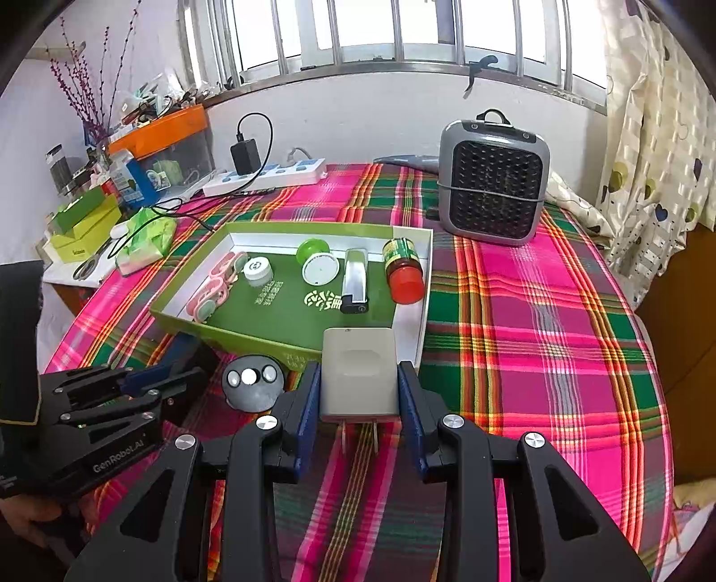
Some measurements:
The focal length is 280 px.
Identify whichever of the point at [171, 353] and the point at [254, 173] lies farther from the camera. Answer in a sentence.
Between the point at [254, 173] and the point at [171, 353], the one that lies farther from the camera is the point at [254, 173].
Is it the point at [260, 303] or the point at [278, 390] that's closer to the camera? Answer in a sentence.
Weighing the point at [260, 303] against the point at [278, 390] for camera distance, the nearer is the point at [278, 390].
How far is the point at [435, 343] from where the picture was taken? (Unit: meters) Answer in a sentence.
The camera is separated from the point at [435, 343] by 0.200 metres.
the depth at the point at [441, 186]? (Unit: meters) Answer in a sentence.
Judging by eye, the point at [441, 186] is 0.263 metres from the camera.
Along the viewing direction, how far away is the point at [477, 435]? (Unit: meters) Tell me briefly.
The point at [477, 435] is at a depth of 0.069 metres.
